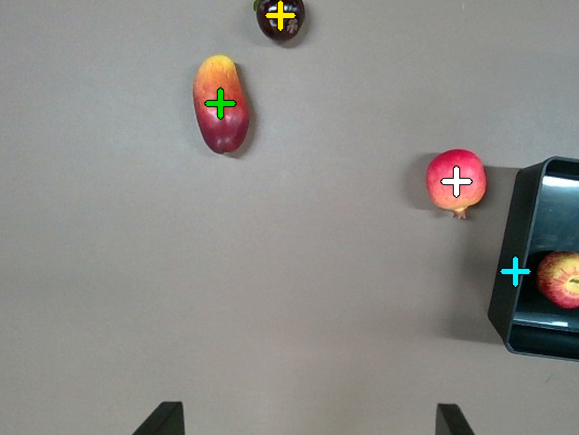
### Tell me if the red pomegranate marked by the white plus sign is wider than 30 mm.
Yes.

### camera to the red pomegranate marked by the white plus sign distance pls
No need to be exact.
522 mm.

